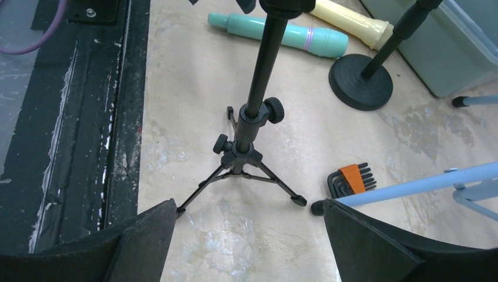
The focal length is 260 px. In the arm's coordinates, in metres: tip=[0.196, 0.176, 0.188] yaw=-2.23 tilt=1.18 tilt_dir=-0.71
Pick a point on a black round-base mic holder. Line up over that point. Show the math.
Black round-base mic holder: at (360, 80)
Spot straight below the gripper: (229, 236)
Error right in the image ≈ 0.202 m
Error up in the image ≈ 0.239 m
Image right, in the arm's axes = (cos(yaw), sin(yaw)) = (cos(-2.23), sin(-2.23)) = (-0.612, -0.790)
Image up, in the arm's axes = (-sin(yaw), cos(yaw)) = (0.790, -0.612)
Move = error right * image right + error up * image up = 0.202 * (-0.612, -0.790) + 0.239 * (0.790, -0.612) = (0.065, -0.306) m
Target = tip + move = (0.196, 0.176) + (0.065, -0.306) = (0.261, -0.130) m
Distance to move = sqrt(0.065^2 + (-0.306)^2) = 0.313 m
Lined up before moving (within 0.02 m)? 0.313 >= 0.02, so no
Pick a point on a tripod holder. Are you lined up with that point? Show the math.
Tripod holder: at (258, 111)
Spot straight below the gripper: (229, 236)
Error right in the image ≈ 0.008 m
Error up in the image ≈ 0.073 m
Image right, in the arm's axes = (cos(yaw), sin(yaw)) = (cos(-2.23), sin(-2.23)) = (-0.612, -0.790)
Image up, in the arm's axes = (-sin(yaw), cos(yaw)) = (0.790, -0.612)
Move = error right * image right + error up * image up = 0.008 * (-0.612, -0.790) + 0.073 * (0.790, -0.612) = (0.053, -0.051) m
Target = tip + move = (0.196, 0.176) + (0.053, -0.051) = (0.249, 0.125) m
Distance to move = sqrt(0.053^2 + (-0.051)^2) = 0.074 m
Lined up (within 0.02 m)? 0.074 >= 0.02, so no
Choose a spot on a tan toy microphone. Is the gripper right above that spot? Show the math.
Tan toy microphone: at (372, 29)
Spot straight below the gripper: (229, 236)
Error right in the image ≈ 0.236 m
Error up in the image ≈ 0.339 m
Image right, in the arm's axes = (cos(yaw), sin(yaw)) = (cos(-2.23), sin(-2.23)) = (-0.612, -0.790)
Image up, in the arm's axes = (-sin(yaw), cos(yaw)) = (0.790, -0.612)
Move = error right * image right + error up * image up = 0.236 * (-0.612, -0.790) + 0.339 * (0.790, -0.612) = (0.123, -0.394) m
Target = tip + move = (0.196, 0.176) + (0.123, -0.394) = (0.319, -0.218) m
Distance to move = sqrt(0.123^2 + (-0.394)^2) = 0.413 m
Lined up (within 0.02 m)? 0.413 >= 0.02, so no
